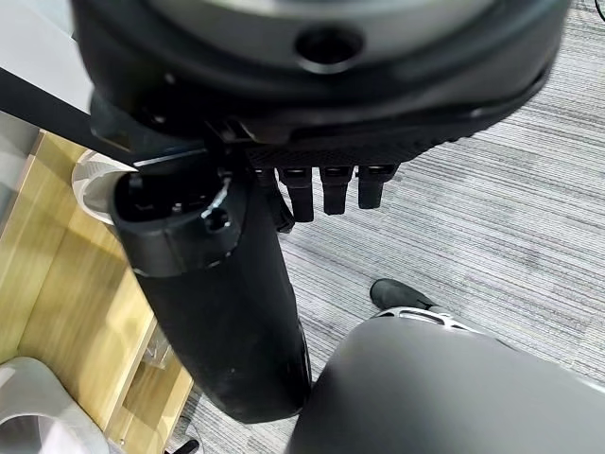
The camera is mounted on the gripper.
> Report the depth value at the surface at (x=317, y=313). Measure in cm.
62.0
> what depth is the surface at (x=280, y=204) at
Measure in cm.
11.9
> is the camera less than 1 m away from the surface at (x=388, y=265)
Yes
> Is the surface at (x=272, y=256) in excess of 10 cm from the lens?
No
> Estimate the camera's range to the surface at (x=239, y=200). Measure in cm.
6.2
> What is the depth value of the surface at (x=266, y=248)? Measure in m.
0.071
